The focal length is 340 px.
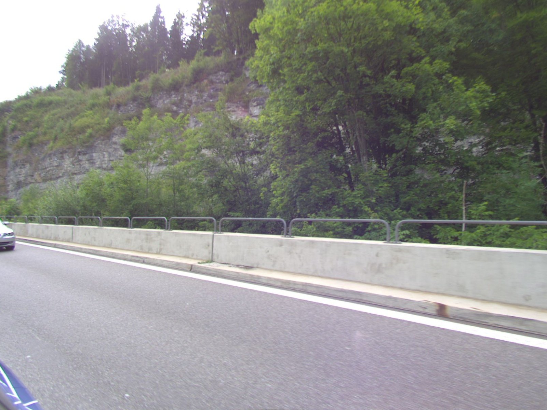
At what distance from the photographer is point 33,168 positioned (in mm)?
55922

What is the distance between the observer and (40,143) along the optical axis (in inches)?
2279

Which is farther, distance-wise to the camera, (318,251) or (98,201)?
(98,201)

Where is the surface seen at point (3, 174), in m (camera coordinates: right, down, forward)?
(-49.29, -5.34, 62.18)

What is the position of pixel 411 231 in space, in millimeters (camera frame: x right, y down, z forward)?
(5043, 933, 12471)

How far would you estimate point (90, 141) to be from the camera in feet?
170

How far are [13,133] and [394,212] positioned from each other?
243ft

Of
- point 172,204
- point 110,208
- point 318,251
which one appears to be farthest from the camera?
point 172,204

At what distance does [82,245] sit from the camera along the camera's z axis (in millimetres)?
14176

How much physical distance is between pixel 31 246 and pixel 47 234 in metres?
1.46

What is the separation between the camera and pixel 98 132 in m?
53.3

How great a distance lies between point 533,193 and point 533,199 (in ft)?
2.31

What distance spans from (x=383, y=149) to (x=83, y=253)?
16.2 m

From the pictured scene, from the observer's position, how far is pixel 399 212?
39.6ft

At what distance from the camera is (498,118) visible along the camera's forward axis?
1598cm

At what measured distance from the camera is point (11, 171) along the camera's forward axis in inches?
2343

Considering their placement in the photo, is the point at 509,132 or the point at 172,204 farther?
the point at 172,204

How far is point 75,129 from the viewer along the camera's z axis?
5595cm

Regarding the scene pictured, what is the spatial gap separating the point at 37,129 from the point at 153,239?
221 ft

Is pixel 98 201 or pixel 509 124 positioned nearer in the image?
pixel 509 124

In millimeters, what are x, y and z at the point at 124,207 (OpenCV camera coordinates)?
(-13328, 201, 30497)

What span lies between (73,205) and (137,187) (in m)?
4.88

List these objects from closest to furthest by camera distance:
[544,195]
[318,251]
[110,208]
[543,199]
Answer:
[318,251], [543,199], [544,195], [110,208]
